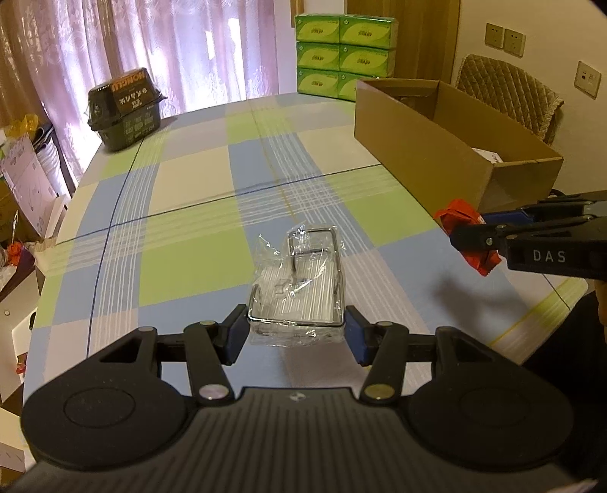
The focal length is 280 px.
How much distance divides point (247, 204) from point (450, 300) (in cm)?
29.9

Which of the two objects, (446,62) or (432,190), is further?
(446,62)

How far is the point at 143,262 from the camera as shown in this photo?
0.33 metres

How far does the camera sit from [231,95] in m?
1.46

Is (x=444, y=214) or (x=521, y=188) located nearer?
(x=444, y=214)

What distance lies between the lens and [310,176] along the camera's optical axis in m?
0.45

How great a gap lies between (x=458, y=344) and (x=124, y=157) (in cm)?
68.2

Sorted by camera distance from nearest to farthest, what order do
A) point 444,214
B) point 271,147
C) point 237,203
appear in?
point 444,214 < point 237,203 < point 271,147

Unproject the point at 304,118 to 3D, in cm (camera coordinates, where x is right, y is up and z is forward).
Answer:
(1.5, 28.7, 61.5)

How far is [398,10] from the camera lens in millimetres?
633

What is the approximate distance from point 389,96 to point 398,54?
596 mm

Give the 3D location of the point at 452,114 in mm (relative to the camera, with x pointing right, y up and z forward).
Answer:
(326, 271, 490)

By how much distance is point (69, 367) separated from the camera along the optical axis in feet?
0.71

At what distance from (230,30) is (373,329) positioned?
1.62 meters

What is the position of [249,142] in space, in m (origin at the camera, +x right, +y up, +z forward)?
(-0.097, 0.202, 0.540)

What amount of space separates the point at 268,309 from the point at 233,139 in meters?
0.49

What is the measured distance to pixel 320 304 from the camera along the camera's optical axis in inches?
5.91

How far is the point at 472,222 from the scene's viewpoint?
18.1 cm

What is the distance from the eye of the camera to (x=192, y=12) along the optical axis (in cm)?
102.5

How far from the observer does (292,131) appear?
1.867 ft

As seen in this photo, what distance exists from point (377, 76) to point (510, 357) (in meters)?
0.67

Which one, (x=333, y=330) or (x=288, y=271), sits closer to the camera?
(x=333, y=330)

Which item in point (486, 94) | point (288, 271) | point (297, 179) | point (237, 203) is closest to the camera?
point (288, 271)
